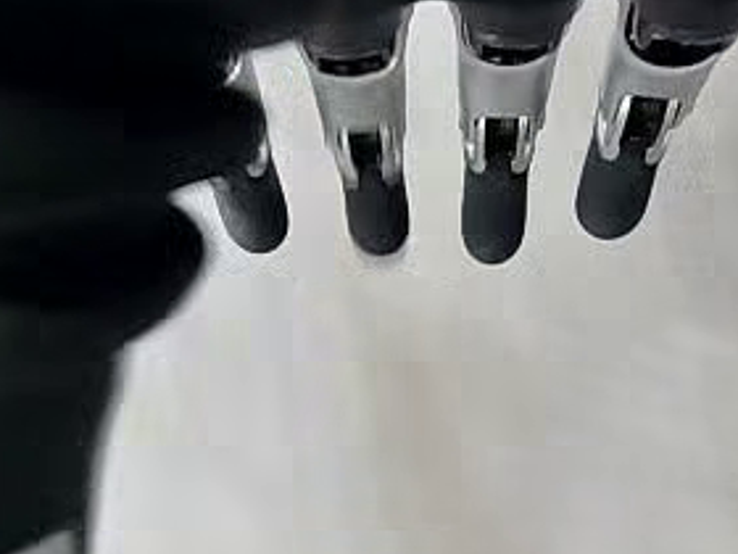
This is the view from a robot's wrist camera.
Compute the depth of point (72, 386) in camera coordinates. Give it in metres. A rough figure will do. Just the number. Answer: 0.06
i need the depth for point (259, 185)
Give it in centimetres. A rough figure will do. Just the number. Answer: 17
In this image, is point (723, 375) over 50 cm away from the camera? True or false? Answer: true
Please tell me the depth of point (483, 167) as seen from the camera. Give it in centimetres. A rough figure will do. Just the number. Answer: 18
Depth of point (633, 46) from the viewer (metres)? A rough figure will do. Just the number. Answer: 0.13
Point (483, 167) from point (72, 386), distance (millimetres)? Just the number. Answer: 130
